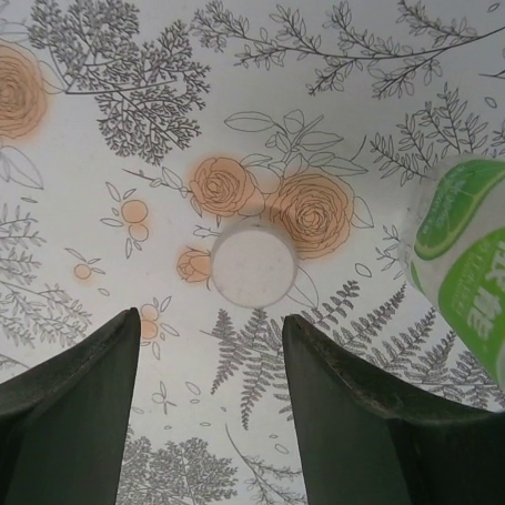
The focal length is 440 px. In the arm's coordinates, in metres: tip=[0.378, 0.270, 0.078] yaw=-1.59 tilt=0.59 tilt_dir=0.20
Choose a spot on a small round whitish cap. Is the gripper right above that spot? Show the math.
Small round whitish cap: pixel (253, 266)
Going straight down, the gripper lands at: (228, 275)
Offset right in the picture ≈ 0.011 m
Offset up in the picture ≈ 0.004 m
Picture right, in the arm's axes = (cos(yaw), sin(yaw)) = (cos(-1.59), sin(-1.59)) = (-0.019, -1.000)
Picture up, in the arm's axes = (-sin(yaw), cos(yaw)) = (1.000, -0.019)
Move = offset right × picture right + offset up × picture up = 0.011 × (-0.019, -1.000) + 0.004 × (1.000, -0.019) = (0.004, -0.011) m
Goal = tip + move = (0.378, 0.270) + (0.004, -0.011) = (0.382, 0.259) m
Distance to move = √(0.004² + (-0.011)²) = 0.012 m
Lined up (within 0.02 m)? 0.012 < 0.02, so yes
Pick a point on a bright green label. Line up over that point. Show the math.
Bright green label: pixel (485, 278)
Going straight down, the gripper lands at: (228, 275)
Offset right in the picture ≈ 0.077 m
Offset up in the picture ≈ 0.024 m
Picture right, in the arm's axes = (cos(yaw), sin(yaw)) = (cos(-1.59), sin(-1.59)) = (-0.019, -1.000)
Picture up, in the arm's axes = (-sin(yaw), cos(yaw)) = (1.000, -0.019)
Move = offset right × picture right + offset up × picture up = 0.077 × (-0.019, -1.000) + 0.024 × (1.000, -0.019) = (0.023, -0.077) m
Goal = tip + move = (0.378, 0.270) + (0.023, -0.077) = (0.401, 0.193) m
Distance to move = √(0.023² + (-0.077)²) = 0.080 m
Already lined up (within 0.02 m)? 0.080 ≥ 0.02, so no
